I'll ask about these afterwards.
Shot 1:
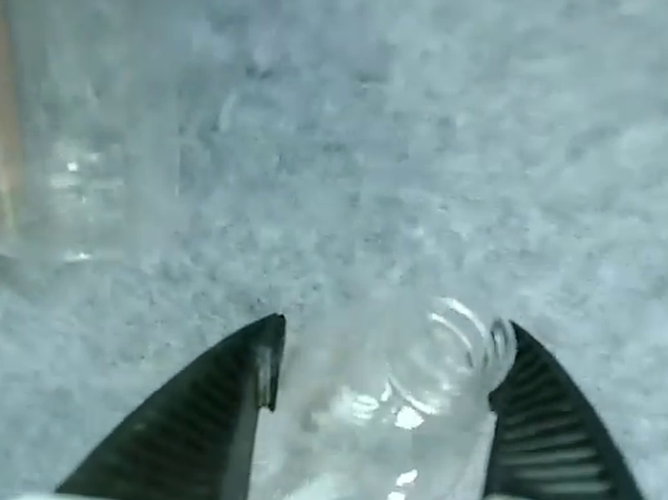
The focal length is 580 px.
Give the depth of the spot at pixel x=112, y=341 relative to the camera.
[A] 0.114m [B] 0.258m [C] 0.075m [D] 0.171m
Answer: D
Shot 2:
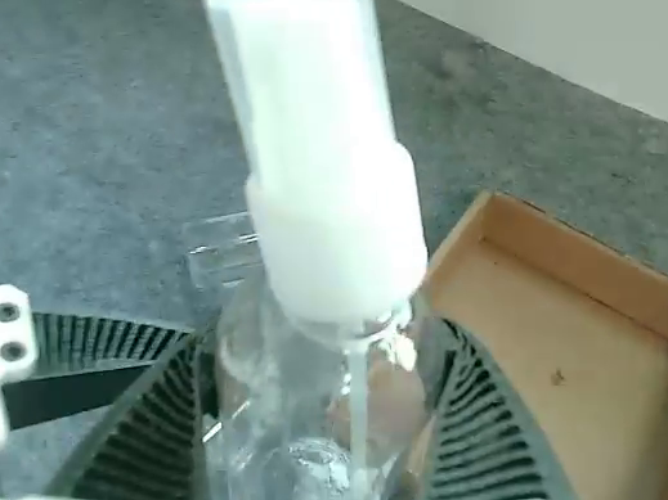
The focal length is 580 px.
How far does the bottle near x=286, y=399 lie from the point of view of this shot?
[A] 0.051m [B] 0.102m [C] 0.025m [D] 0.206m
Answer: B
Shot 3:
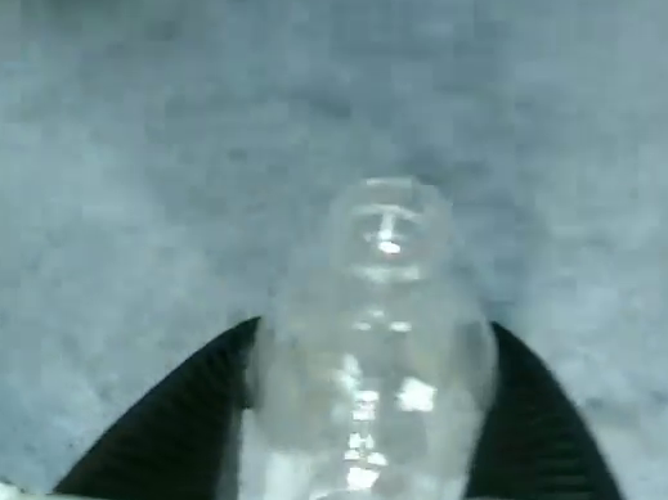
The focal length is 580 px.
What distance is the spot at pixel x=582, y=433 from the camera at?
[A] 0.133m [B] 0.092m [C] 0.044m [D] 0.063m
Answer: B
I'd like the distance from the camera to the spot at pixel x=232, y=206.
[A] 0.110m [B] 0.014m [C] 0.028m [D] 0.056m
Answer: A
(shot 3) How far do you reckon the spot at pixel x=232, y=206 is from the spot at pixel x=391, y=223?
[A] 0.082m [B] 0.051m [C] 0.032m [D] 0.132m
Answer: C
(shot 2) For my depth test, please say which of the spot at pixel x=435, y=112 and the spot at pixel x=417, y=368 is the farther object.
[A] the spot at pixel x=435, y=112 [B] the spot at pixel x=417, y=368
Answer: A
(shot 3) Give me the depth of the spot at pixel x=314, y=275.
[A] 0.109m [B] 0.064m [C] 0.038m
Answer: A
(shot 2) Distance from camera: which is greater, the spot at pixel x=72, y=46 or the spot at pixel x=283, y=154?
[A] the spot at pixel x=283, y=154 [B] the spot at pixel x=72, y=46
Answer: B
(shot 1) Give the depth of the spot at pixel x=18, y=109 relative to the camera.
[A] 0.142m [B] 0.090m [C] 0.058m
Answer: A
